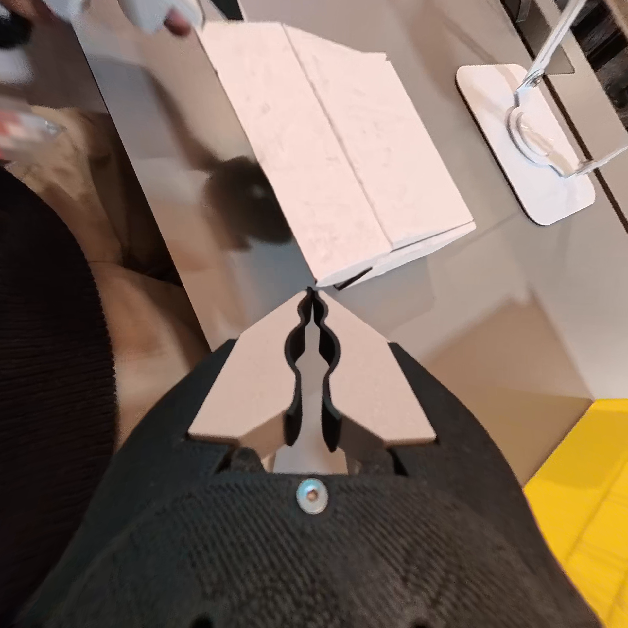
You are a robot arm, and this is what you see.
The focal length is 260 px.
Work out which of the surface at <255, 91> and the surface at <218, 248> is closer to the camera.
surface at <255, 91>
Tell me the distance from the camera to the surface at <432, 43>. Report lengths in m. Just the number.
0.329
Please tell me the depth of the surface at <564, 305> as seen from the camera. Report lengths in m. Just the number.
0.302
Find the real distance, not the image one, between the surface at <22, 332> and the surface at <218, 248>. Report lengths in m. Just the number.
0.122
Can you tell how far the surface at <595, 43> is from the camera? Report lengths in m. Just the number.
1.481
Depth to the surface at <174, 89>, please. Report lengths in m. Just the number.
0.203
